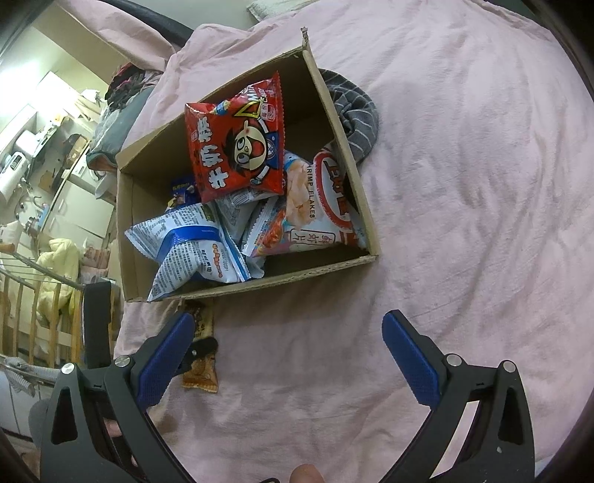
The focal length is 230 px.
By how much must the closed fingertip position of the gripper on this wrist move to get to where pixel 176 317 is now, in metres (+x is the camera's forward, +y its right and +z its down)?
(-0.032, -0.054, -0.003)

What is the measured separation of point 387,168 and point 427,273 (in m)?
0.119

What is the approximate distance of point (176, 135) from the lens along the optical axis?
0.215 m

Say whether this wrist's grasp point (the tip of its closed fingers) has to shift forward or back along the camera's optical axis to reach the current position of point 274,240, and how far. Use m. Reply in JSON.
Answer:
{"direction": "forward", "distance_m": 0.058}

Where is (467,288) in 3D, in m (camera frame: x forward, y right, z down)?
(0.141, 0.145, 0.034)

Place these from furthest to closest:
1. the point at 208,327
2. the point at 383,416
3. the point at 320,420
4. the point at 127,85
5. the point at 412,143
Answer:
1. the point at 127,85
2. the point at 208,327
3. the point at 412,143
4. the point at 320,420
5. the point at 383,416

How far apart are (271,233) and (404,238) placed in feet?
0.385

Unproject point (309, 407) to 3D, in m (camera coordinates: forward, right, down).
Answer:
(0.165, 0.019, 0.141)

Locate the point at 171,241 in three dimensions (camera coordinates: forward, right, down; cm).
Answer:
(18.8, -10.4, -0.5)

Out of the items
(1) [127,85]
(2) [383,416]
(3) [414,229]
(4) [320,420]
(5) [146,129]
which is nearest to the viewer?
(2) [383,416]

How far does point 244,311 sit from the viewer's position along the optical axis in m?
0.235

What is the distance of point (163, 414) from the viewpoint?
224 mm

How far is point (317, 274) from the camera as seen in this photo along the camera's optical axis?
0.137m

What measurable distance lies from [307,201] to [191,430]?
294 mm

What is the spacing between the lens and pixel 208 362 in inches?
8.74

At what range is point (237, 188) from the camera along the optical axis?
19.1cm

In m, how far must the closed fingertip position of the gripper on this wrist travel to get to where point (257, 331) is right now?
0.107

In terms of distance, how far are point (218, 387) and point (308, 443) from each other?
0.116m

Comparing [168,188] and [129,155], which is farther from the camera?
[168,188]

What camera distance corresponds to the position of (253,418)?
0.180m

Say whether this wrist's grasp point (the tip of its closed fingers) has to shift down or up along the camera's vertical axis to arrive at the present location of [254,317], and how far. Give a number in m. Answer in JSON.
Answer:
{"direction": "down", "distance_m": 0.036}

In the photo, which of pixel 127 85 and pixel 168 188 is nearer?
pixel 168 188

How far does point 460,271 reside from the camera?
0.492 feet

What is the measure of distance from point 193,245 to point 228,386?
153 mm

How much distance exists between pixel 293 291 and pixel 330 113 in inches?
6.24

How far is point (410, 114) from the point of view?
0.219 m

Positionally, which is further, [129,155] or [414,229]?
[129,155]
